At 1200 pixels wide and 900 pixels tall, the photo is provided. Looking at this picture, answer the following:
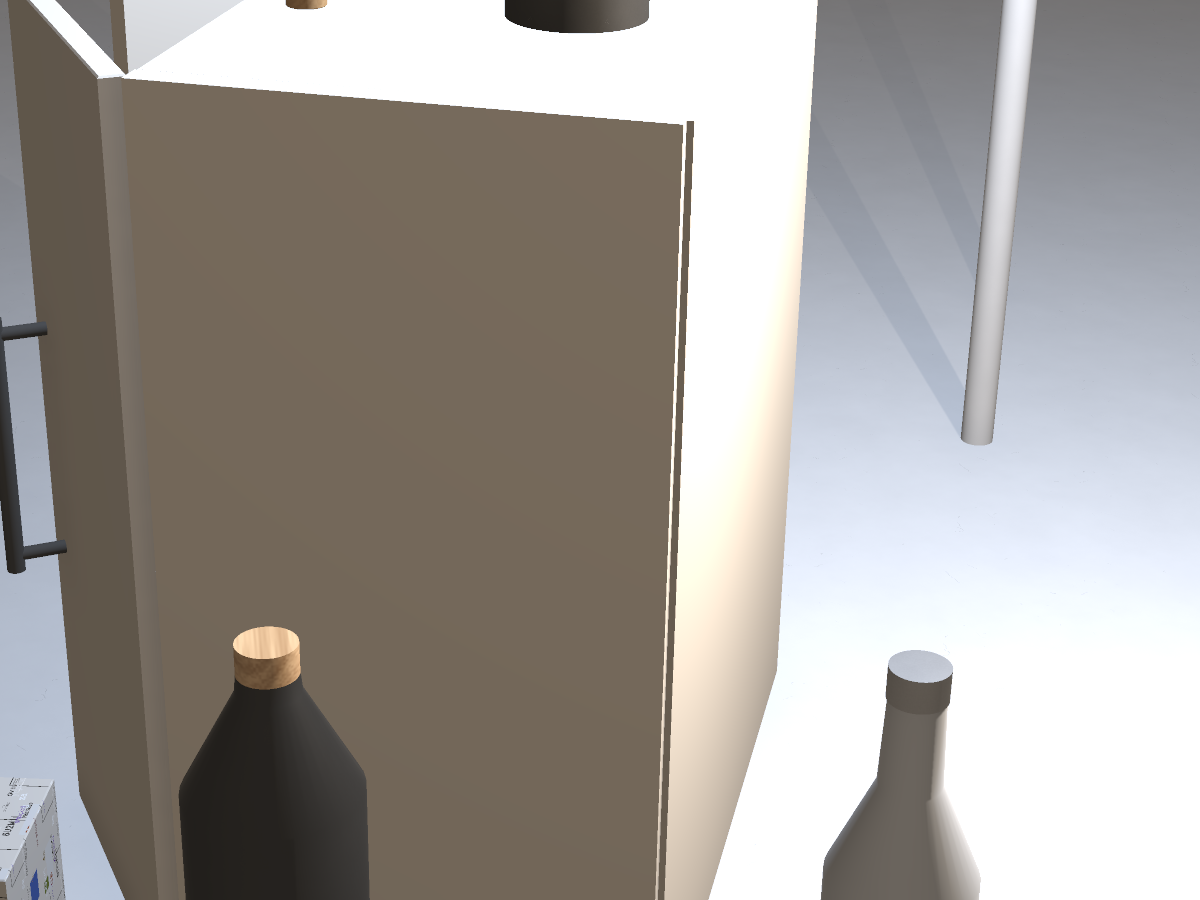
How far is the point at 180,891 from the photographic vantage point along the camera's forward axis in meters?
1.257

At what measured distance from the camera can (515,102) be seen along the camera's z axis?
1.040 meters

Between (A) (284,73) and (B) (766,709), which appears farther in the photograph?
(B) (766,709)

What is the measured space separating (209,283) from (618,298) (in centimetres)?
20.2

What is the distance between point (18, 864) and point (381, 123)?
0.417 metres

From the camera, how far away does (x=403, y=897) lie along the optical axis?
1.225 m

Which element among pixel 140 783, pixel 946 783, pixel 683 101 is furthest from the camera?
pixel 946 783

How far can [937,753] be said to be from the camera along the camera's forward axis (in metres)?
1.058

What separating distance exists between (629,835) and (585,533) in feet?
0.571

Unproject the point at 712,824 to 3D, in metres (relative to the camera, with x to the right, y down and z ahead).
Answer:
(0.068, 0.225, 1.366)

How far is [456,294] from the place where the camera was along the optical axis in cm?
107.2

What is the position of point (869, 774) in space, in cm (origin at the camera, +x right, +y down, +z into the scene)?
(18.0, 21.7, 151.8)

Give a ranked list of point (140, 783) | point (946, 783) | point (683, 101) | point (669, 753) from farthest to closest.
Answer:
point (946, 783)
point (140, 783)
point (669, 753)
point (683, 101)

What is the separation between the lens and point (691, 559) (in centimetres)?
116.0

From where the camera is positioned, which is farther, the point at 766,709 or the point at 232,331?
the point at 766,709

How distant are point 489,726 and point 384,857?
4.25 inches

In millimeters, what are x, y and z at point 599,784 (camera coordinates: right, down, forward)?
(0, 172, 1168)

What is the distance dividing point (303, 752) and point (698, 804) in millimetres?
323

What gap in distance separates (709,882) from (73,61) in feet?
2.033

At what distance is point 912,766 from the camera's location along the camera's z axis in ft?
3.467

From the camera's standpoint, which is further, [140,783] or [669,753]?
[140,783]

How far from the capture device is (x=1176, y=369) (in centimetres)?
217.1

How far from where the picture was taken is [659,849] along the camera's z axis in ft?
3.888
